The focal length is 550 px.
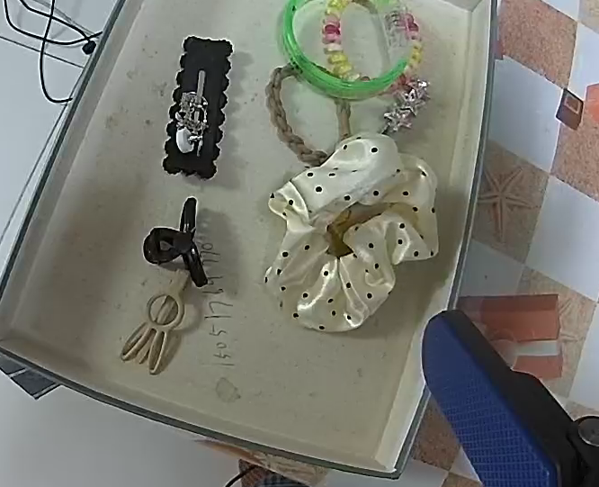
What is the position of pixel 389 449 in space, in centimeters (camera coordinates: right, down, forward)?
(5.0, 10.7, 27.3)

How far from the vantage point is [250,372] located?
278 millimetres

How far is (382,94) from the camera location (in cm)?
31.3

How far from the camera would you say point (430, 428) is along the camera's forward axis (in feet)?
0.976

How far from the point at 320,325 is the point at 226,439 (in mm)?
74

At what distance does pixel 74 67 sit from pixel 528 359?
82.7cm

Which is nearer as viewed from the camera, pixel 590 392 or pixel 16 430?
pixel 590 392

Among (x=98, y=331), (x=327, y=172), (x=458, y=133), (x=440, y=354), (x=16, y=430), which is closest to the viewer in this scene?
(x=440, y=354)

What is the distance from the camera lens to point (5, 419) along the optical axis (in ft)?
2.503

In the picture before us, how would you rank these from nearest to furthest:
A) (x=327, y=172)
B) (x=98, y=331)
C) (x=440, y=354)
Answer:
(x=440, y=354) < (x=327, y=172) < (x=98, y=331)

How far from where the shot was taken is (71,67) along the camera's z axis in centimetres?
84.5

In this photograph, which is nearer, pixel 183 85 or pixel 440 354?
pixel 440 354

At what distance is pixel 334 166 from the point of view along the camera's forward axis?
0.829 feet

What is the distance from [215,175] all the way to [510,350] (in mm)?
203

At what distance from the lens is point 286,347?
0.283 meters

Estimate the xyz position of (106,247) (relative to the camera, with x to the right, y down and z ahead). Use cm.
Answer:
(-9.8, 0.3, 27.3)

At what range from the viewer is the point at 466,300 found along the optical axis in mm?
315

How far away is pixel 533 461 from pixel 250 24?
0.943ft

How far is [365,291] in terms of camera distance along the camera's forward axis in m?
0.272

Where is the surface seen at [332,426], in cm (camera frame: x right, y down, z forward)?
(2.0, 9.6, 28.3)

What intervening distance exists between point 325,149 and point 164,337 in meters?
0.131

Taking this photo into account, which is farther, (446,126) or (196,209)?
(446,126)

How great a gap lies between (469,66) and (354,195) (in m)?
0.148
